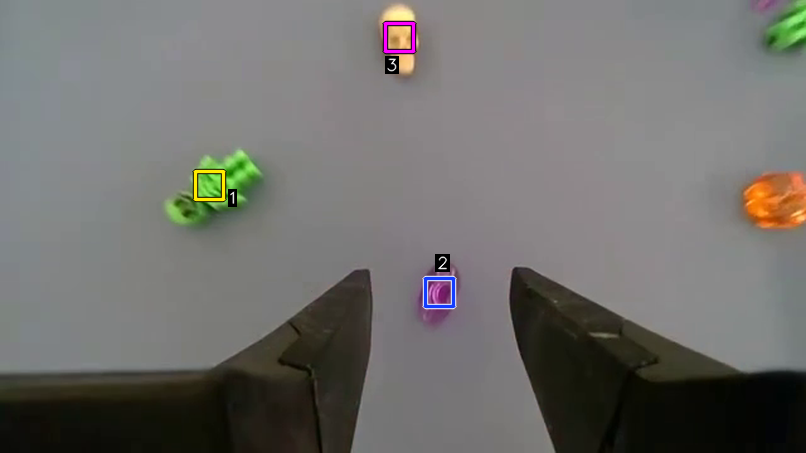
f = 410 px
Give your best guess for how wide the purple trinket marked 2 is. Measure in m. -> roughly 0.015 meters
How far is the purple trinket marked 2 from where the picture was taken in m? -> roughly 0.157 meters
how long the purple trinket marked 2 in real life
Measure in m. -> roughly 0.025 meters
